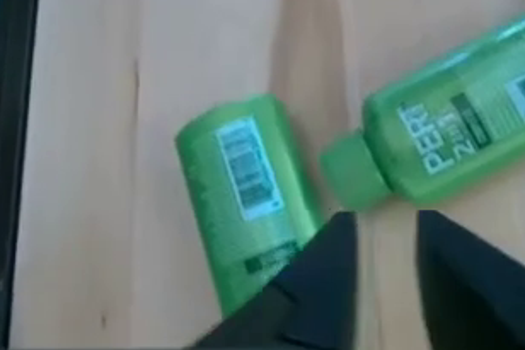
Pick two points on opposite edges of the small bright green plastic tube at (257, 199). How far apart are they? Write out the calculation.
Real size ≈ 3.6 cm
Opposite edges: (196, 218), (309, 184)
Size in pixels = √((309 - 196)² + (218 - 184)²) = 118 px
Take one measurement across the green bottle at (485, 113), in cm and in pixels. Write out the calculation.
Real size ≈ 3.7 cm
Opposite edges: (452, 51), (510, 161)
Size in pixels = √((510 - 452)² + (161 - 51)²) = 124 px
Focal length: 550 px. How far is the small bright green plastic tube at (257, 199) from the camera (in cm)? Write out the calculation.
Distance = focal length · real size / size in pixels = 550 · 3.6 / 118 = 16.8 cm
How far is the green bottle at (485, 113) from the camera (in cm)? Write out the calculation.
Distance = focal length · real size / size in pixels = 550 · 3.7 / 124 = 16.4 cm
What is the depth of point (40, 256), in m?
0.21
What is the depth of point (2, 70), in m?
0.23
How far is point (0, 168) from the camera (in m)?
0.22
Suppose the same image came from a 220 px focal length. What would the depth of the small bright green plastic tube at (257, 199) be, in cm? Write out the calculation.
Distance = focal length · real size / size in pixels = 220 · 3.6 / 118 = 6.7 cm
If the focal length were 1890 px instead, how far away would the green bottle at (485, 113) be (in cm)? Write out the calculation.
Distance = focal length · real size / size in pixels = 1890 · 3.7 / 124 = 56.4 cm
